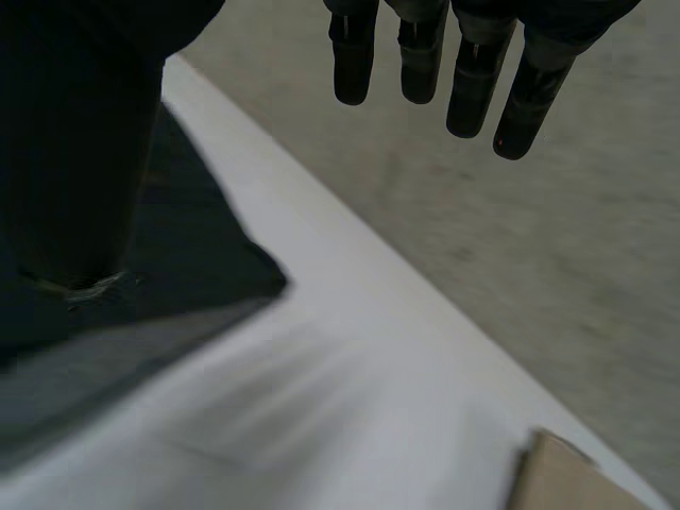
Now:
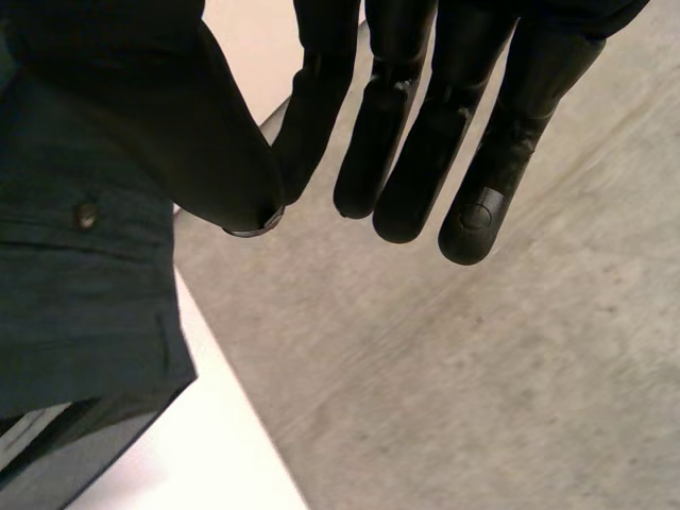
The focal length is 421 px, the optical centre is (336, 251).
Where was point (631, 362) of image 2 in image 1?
out of view
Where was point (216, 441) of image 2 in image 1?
[292, 196]
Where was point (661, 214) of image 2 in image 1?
out of view
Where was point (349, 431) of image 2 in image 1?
[424, 169]
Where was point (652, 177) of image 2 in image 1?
out of view
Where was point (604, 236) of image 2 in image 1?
out of view
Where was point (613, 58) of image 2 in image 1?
out of view
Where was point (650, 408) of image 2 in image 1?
out of view
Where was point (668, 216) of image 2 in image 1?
out of view
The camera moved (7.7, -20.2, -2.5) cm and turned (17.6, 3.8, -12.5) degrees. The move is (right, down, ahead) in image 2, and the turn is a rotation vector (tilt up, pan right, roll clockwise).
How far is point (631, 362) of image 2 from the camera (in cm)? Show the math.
Same point in image 1: out of view, so can't triangulate
Estimated depth ≈ 57.8 cm
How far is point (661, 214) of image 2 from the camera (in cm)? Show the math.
Same point in image 1: out of view, so can't triangulate
Estimated depth ≈ 61.1 cm
